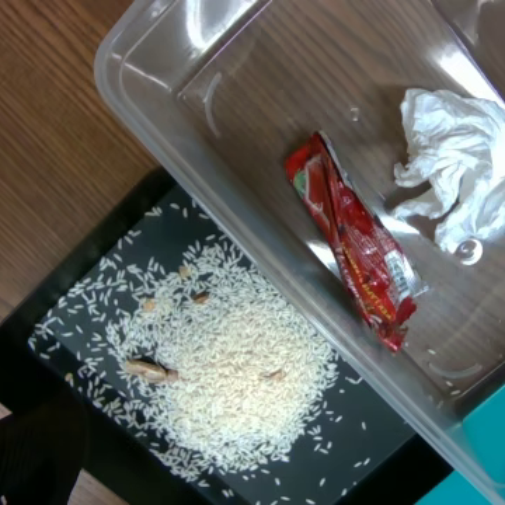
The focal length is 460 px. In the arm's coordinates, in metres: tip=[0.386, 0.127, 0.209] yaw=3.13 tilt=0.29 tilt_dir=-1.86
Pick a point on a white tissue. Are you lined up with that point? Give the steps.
White tissue: at (488, 162)
Spot straight below the gripper: (285, 278)
Error right in the picture ≈ 0.109 m
Error up in the picture ≈ 0.056 m
Picture right, in the arm's axes = (cos(yaw), sin(yaw)) = (cos(3.13), sin(3.13)) = (-1.000, 0.012)
Picture up, in the arm's axes = (-sin(yaw), cos(yaw)) = (-0.012, -1.000)
Move = error right × picture right + error up × picture up = 0.109 × (-1.000, 0.012) + 0.056 × (-0.012, -1.000) = (-0.110, -0.055) m
Goal = tip + move = (0.386, 0.127) + (-0.110, -0.055) = (0.276, 0.072) m
Distance to move = √((-0.110)² + (-0.055)²) = 0.123 m
Lined up (within 0.02 m)? 0.123 ≥ 0.02, so no
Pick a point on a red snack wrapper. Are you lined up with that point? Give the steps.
Red snack wrapper: at (382, 281)
Spot straight below the gripper: (285, 278)
Error right in the picture ≈ 0.062 m
Error up in the picture ≈ -0.018 m
Picture right, in the arm's axes = (cos(yaw), sin(yaw)) = (cos(3.13), sin(3.13)) = (-1.000, 0.012)
Picture up, in the arm's axes = (-sin(yaw), cos(yaw)) = (-0.012, -1.000)
Move = error right × picture right + error up × picture up = 0.062 × (-1.000, 0.012) + (-0.018) × (-0.012, -1.000) = (-0.062, 0.019) m
Goal = tip + move = (0.386, 0.127) + (-0.062, 0.019) = (0.324, 0.146) m
Distance to move = √((-0.062)² + 0.019²) = 0.065 m
Lined up (within 0.02 m)? 0.065 ≥ 0.02, so no
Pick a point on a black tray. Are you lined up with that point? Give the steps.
Black tray: at (20, 376)
Spot straight below the gripper: (285, 278)
Error right in the picture ≈ -0.171 m
Error up in the picture ≈ -0.085 m
Picture right, in the arm's axes = (cos(yaw), sin(yaw)) = (cos(3.13), sin(3.13)) = (-1.000, 0.012)
Picture up, in the arm's axes = (-sin(yaw), cos(yaw)) = (-0.012, -1.000)
Move = error right × picture right + error up × picture up = -0.171 × (-1.000, 0.012) + (-0.085) × (-0.012, -1.000) = (0.172, 0.083) m
Goal = tip + move = (0.386, 0.127) + (0.172, 0.083) = (0.558, 0.210) m
Distance to move = √(0.172² + 0.083²) = 0.191 m
Lined up (within 0.02 m)? 0.191 ≥ 0.02, so no
